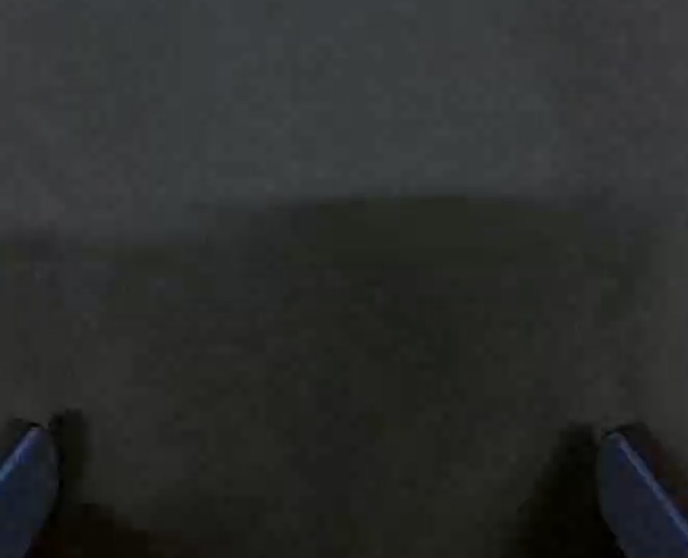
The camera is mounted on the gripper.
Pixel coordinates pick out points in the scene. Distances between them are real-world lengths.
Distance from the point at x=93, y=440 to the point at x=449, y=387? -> 0.069 m.
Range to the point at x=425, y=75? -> 0.133 m.
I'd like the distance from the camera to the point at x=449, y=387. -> 0.122 m.
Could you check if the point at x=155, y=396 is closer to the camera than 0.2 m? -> Yes.
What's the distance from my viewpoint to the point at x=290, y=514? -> 0.116 m.
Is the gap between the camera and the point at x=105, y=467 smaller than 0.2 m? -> Yes.
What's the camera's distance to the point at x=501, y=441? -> 0.121 m.
